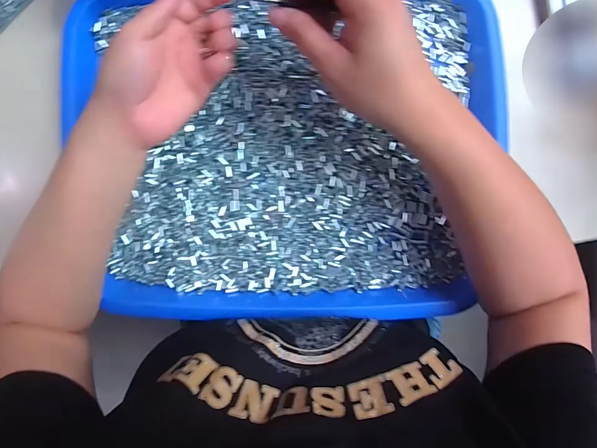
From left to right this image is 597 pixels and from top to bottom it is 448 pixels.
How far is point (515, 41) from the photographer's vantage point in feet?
1.060

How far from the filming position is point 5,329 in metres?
0.234

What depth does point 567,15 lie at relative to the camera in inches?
10.75

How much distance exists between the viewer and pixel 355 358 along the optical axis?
25.7 centimetres

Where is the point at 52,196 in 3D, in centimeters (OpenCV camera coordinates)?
(-16.9, -1.7, 22.5)

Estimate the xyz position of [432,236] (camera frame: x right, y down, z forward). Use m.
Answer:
(0.121, 0.012, 0.330)

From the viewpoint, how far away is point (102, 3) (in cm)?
26.1

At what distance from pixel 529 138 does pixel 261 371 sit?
33.2 cm

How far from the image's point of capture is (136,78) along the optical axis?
0.692 ft

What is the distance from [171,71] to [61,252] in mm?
151

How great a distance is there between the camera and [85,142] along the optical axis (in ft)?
0.706

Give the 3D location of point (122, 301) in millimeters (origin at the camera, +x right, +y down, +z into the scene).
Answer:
(-160, 74, 321)

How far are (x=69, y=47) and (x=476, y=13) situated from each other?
356mm

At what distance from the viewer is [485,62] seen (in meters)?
0.280

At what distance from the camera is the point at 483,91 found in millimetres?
290
